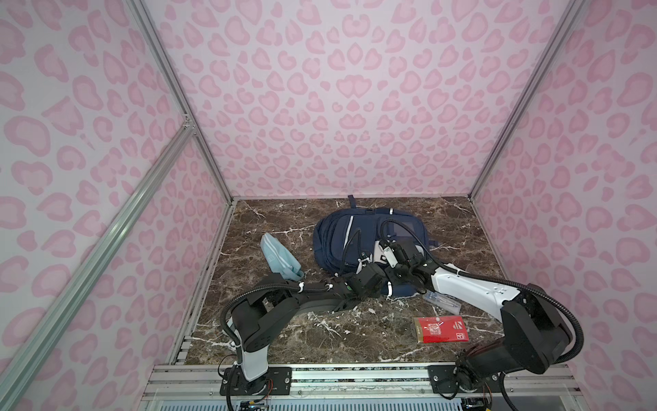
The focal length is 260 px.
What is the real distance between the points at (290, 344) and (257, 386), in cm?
18.1
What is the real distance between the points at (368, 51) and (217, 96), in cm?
53.4
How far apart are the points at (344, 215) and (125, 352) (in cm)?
80.7
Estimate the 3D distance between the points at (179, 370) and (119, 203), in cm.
52.5
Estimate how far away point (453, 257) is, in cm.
102.0
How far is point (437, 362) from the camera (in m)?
0.787
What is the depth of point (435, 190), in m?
1.252
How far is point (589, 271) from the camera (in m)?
0.713
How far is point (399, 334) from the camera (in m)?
0.835
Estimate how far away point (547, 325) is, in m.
0.457
